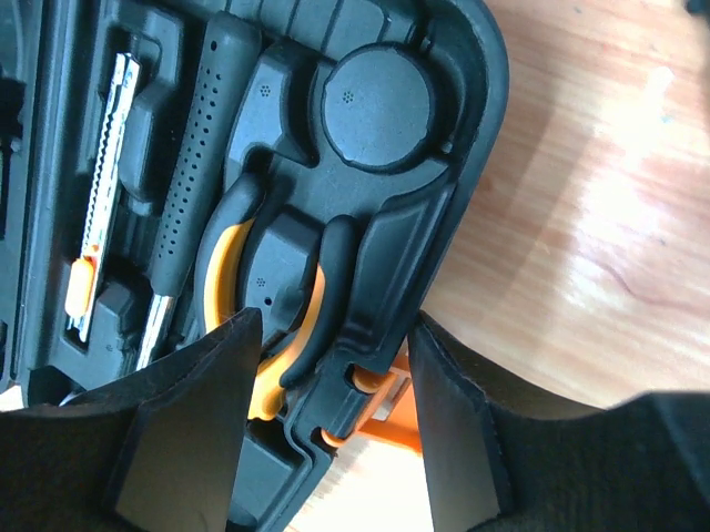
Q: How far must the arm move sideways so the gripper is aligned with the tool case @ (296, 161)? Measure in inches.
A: left: 0.4 inches
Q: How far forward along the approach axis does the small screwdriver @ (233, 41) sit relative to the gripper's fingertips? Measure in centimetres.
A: 5.0 centimetres
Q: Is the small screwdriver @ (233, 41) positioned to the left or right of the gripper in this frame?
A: left
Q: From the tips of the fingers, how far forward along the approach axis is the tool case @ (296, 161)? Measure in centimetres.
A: 3.1 centimetres
